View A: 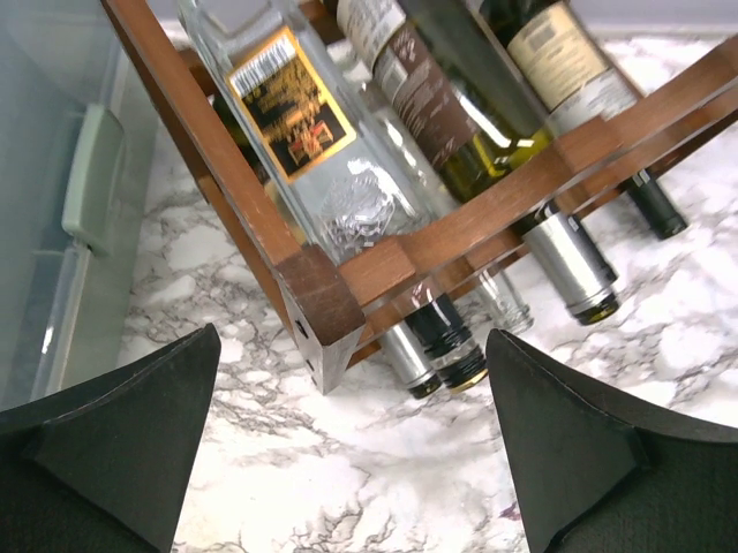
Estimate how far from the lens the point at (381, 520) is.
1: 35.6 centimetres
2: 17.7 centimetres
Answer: 1
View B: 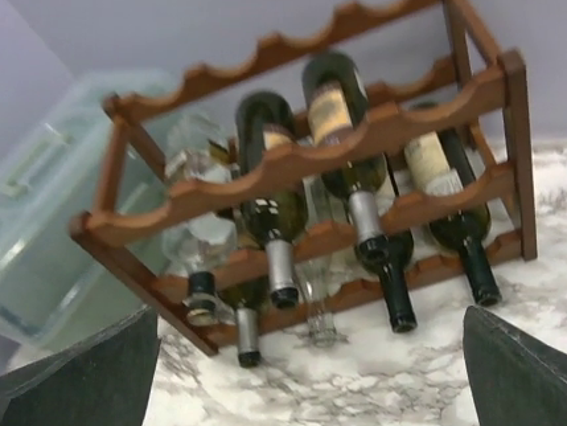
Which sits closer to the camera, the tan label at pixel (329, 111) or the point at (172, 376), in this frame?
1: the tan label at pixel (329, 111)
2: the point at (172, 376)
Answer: 1
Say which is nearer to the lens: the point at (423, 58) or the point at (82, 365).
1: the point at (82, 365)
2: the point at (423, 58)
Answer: 1
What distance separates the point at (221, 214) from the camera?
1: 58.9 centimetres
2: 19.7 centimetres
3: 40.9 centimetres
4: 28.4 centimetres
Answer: 1
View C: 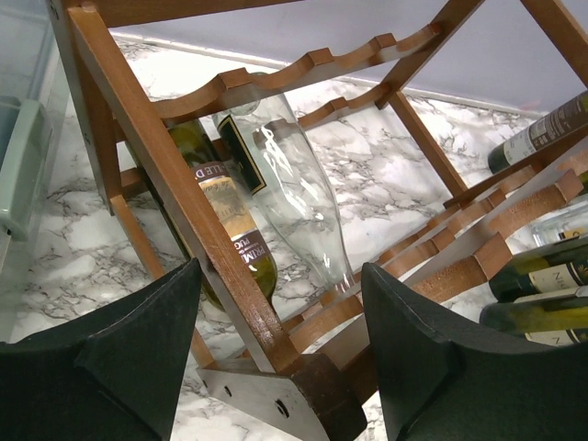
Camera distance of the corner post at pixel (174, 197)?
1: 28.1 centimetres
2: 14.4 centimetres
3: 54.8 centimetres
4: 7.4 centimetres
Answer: 2
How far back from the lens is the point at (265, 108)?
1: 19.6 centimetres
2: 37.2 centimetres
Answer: 2
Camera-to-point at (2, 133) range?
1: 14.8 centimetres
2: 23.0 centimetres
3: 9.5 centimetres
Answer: 2
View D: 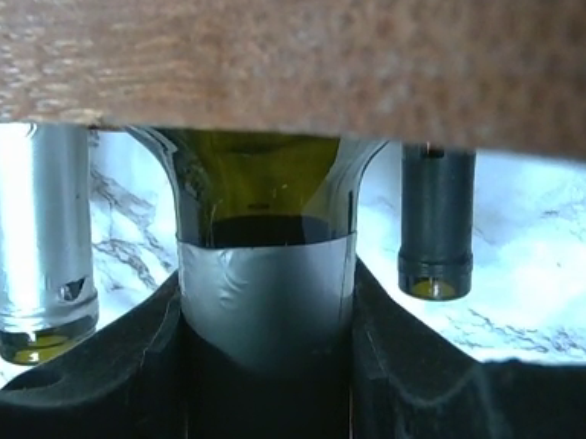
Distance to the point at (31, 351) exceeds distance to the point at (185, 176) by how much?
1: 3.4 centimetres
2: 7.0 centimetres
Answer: 2
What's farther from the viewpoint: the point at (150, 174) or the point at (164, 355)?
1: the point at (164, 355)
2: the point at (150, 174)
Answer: 2
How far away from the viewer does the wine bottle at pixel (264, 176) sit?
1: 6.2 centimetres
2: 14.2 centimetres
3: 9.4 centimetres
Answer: 3
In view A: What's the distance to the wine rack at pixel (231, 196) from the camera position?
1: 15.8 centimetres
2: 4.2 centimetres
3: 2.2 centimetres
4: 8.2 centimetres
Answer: 1
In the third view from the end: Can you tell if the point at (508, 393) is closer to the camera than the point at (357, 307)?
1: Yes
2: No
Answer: 1
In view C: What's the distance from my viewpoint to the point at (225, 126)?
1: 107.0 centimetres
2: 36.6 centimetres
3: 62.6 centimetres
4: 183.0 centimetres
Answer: 2
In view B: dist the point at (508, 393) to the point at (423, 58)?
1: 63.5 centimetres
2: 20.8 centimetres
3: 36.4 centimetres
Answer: 1
